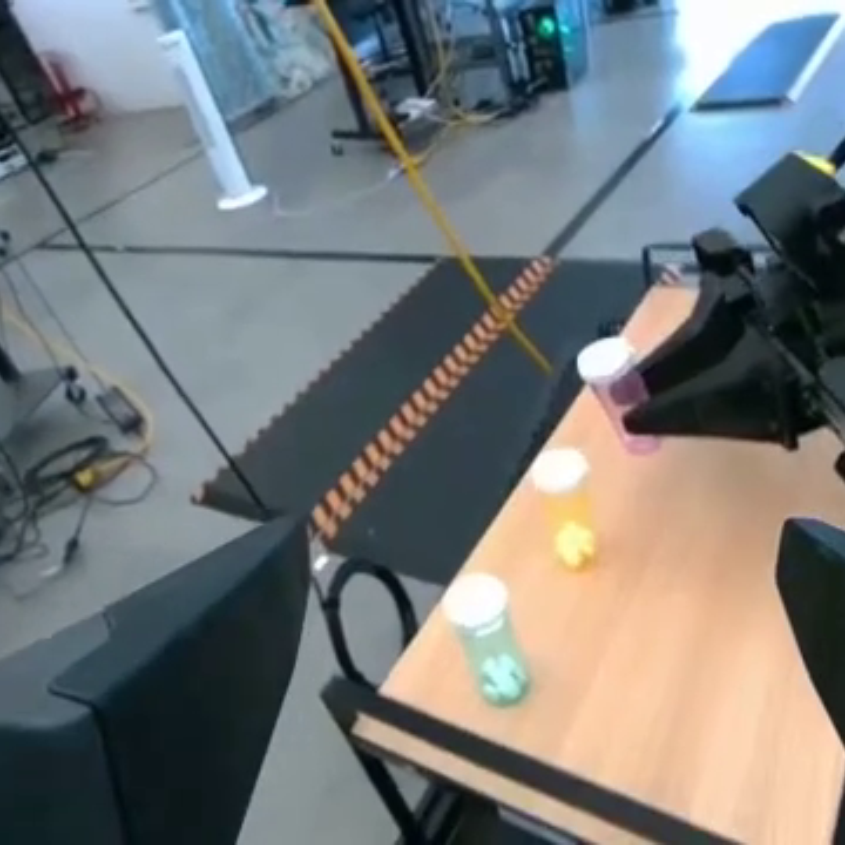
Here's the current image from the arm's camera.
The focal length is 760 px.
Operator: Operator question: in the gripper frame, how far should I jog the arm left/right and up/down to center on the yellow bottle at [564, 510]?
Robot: It's 1.3 inches right and 4.2 inches down in the gripper's frame.
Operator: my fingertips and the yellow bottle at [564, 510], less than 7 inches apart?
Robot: No
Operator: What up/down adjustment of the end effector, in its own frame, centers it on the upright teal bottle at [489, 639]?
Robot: Around 5.1 inches down, I think.
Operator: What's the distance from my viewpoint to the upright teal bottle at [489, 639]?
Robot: Around 12.1 inches.
